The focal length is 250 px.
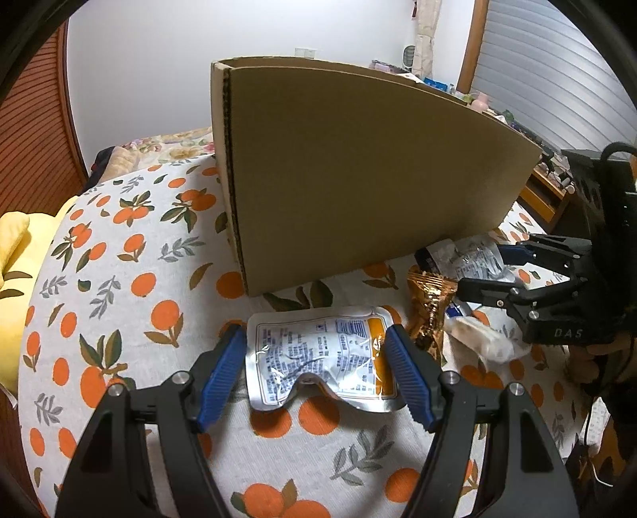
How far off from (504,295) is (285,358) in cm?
13.9

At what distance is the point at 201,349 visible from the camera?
0.119 metres

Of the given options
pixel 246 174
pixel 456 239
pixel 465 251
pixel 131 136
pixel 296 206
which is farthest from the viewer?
pixel 131 136

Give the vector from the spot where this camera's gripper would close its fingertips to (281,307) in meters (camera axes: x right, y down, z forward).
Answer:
(-0.021, -0.009, 0.014)

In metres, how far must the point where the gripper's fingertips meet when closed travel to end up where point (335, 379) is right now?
0.034

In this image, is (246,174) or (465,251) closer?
(246,174)

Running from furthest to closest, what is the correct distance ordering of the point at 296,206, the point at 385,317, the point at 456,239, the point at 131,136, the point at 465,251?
the point at 131,136, the point at 456,239, the point at 465,251, the point at 385,317, the point at 296,206

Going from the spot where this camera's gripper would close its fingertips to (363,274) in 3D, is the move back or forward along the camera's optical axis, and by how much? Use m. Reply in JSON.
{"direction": "forward", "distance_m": 0.039}

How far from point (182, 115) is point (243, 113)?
2.025m

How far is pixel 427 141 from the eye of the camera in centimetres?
10.0

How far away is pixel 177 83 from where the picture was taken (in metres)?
1.204

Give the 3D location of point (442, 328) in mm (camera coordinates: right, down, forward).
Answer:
(77, 39, 132)

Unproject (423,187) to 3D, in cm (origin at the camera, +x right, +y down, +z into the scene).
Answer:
(6.2, -4.5, 12.8)

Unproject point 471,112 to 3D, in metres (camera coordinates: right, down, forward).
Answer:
(0.082, -0.081, 0.091)

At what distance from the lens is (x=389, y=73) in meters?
0.267

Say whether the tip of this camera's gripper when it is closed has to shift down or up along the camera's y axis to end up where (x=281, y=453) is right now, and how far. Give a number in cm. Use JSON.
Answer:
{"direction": "down", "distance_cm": 5.4}

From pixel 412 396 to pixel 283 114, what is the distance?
11.0cm

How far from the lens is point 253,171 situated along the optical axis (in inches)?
3.31

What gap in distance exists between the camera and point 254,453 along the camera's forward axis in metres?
0.087

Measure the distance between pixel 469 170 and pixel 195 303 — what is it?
197mm

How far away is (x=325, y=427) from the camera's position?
10.1cm

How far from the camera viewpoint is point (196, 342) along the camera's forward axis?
0.120 m

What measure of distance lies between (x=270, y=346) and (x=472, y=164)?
164 mm

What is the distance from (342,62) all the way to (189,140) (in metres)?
1.563

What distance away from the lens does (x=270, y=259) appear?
4.96 inches

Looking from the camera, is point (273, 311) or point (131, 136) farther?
point (131, 136)

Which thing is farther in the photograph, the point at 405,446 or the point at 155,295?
the point at 155,295
